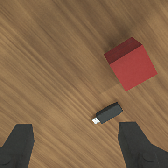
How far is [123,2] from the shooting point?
172 mm

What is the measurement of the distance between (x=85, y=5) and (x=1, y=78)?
11.1 cm

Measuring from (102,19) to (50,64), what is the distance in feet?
0.217

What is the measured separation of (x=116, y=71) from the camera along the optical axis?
6.54 inches

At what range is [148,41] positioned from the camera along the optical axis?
0.618 ft

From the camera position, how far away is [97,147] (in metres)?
0.243

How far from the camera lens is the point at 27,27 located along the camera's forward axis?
0.175 m

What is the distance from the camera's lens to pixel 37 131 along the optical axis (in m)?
0.227

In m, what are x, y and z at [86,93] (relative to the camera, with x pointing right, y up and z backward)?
(0.003, -0.010, -0.209)

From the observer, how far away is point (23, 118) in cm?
21.8

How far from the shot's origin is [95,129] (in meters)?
0.231

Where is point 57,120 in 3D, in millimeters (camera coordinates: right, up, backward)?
(-31, -42, -222)

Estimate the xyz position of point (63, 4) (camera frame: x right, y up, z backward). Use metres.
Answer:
(-0.019, 0.070, -0.169)

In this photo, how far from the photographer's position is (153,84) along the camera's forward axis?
209 millimetres
